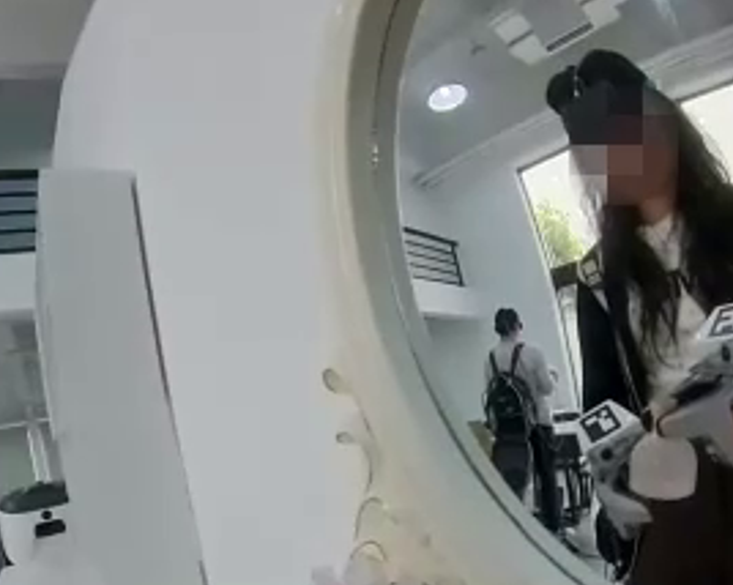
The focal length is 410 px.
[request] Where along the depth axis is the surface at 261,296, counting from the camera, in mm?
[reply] The depth is 536 mm.
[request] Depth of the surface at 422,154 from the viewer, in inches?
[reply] That's 14.6 in.
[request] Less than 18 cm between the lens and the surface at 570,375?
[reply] No
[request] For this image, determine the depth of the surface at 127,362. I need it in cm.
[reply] Somewhere near 86.2 cm.
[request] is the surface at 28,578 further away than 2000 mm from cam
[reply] No
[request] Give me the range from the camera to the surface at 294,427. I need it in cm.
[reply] 47.5 cm or so.
